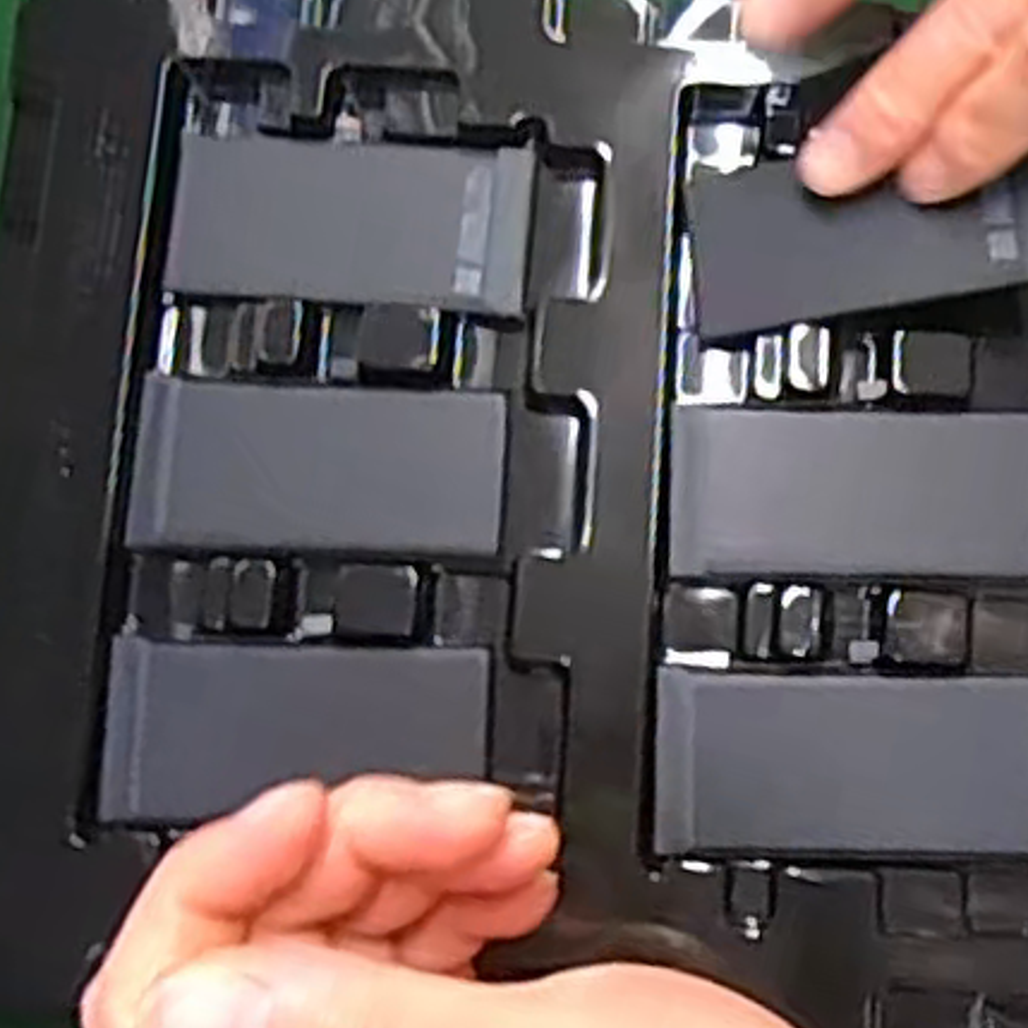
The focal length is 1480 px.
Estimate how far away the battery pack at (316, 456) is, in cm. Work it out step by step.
Endpoints: (133, 463), (504, 483)
Real size ≈ 7.7 cm
Apparent size = √((504 − 133)² + (483 − 463)²) = 372 px
Depth = focal length × real size ÷ apparent size = 1480 × 7.7 ÷ 372 = 30.6 cm
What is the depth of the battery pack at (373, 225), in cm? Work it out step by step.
Endpoints: (171, 211), (528, 234)
Real size ≈ 7.7 cm
Apparent size = √((528 − 171)² + (234 − 211)²) = 358 px
Depth = focal length × real size ÷ apparent size = 1480 × 7.7 ÷ 358 = 31.8 cm
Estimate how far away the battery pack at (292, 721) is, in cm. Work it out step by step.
Endpoints: (103, 731), (487, 745)
Real size ≈ 7.7 cm
Apparent size = √((487 − 103)² + (745 − 731)²) = 384 px
Depth = focal length × real size ÷ apparent size = 1480 × 7.7 ÷ 384 = 29.7 cm
